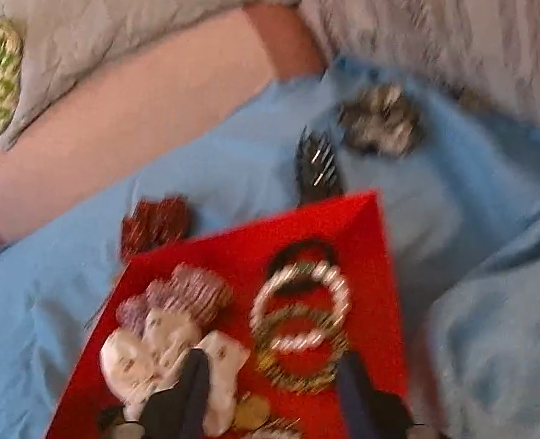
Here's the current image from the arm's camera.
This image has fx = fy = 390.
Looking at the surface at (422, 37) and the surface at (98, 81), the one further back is the surface at (98, 81).
